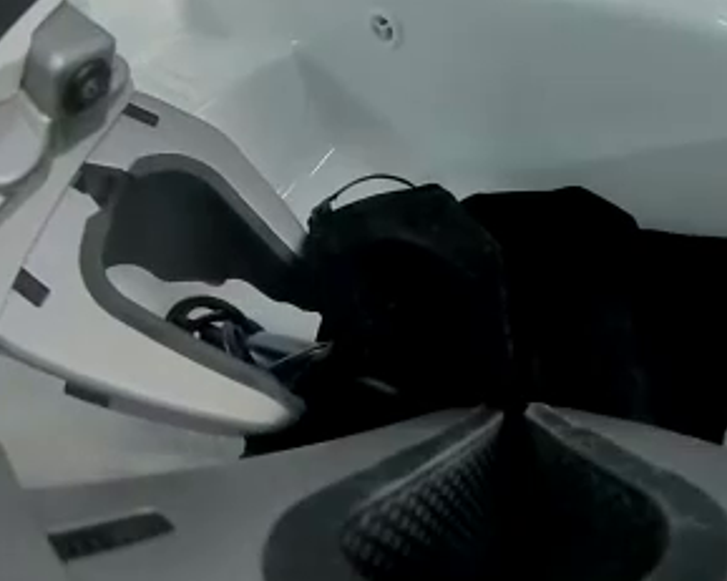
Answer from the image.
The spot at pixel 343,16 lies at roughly 22 cm from the camera.
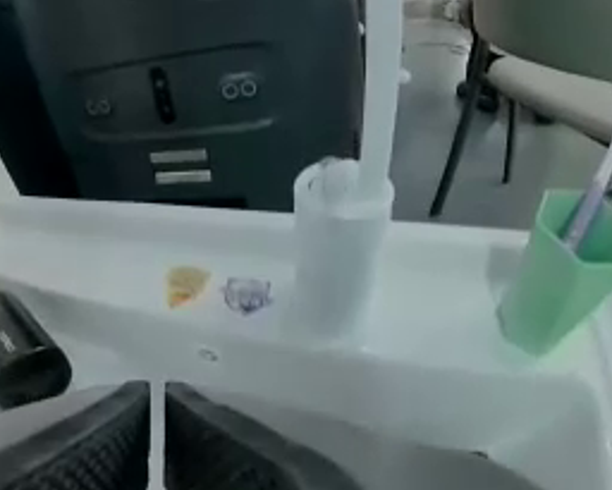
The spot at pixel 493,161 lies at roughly 135 cm from the camera.
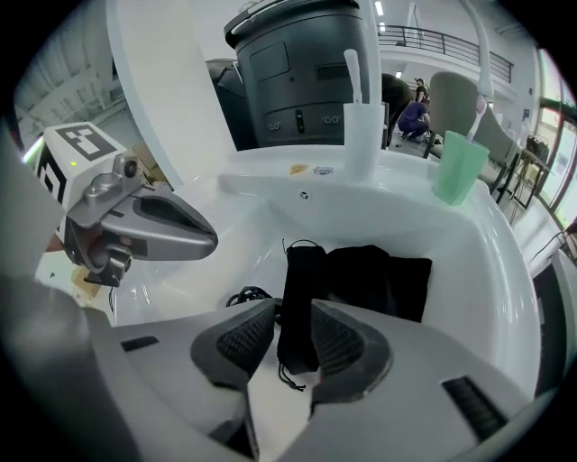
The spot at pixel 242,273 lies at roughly 27 cm from the camera.
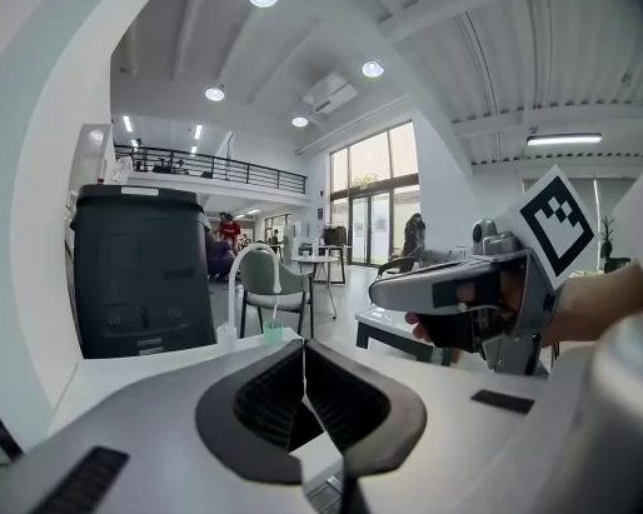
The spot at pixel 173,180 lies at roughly 412 cm from the camera.
